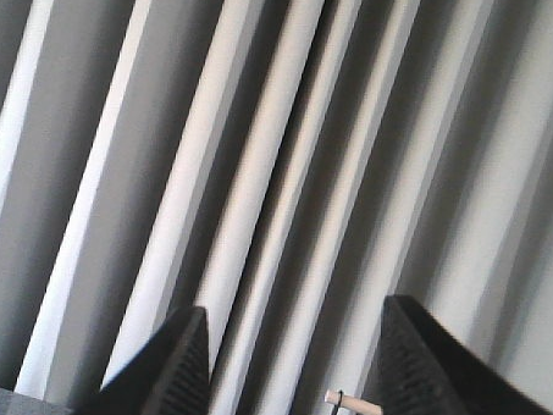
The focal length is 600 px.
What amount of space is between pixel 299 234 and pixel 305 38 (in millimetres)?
268

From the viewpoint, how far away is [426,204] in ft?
2.79

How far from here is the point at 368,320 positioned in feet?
2.69

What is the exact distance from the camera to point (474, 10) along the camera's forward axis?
76.5cm

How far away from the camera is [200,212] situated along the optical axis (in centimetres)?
82.1

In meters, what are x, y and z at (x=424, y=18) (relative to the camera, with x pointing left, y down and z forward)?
(-0.202, -0.258, 0.806)

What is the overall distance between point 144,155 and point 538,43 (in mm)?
552

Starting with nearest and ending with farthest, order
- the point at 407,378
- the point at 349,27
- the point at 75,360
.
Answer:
1. the point at 407,378
2. the point at 349,27
3. the point at 75,360

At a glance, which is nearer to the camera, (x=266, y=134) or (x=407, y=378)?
(x=407, y=378)

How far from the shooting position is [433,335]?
0.10 meters

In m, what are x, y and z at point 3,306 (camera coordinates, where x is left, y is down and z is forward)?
(0.368, 0.134, 0.838)

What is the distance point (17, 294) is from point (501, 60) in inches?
28.97

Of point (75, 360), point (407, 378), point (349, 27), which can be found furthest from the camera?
point (75, 360)

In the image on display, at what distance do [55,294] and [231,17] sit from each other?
0.43m

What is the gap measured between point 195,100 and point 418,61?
30.6 centimetres

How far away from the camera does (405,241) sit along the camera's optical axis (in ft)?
2.62

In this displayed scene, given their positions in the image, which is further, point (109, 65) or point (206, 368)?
point (109, 65)

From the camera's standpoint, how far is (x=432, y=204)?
84.7cm

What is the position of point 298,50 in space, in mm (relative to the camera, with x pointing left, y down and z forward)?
(-29, -208, 789)

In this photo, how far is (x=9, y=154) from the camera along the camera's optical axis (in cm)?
79.0

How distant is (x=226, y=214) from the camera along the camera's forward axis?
823 mm

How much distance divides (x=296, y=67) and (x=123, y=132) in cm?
24.3

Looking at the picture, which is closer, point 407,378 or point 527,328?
point 407,378
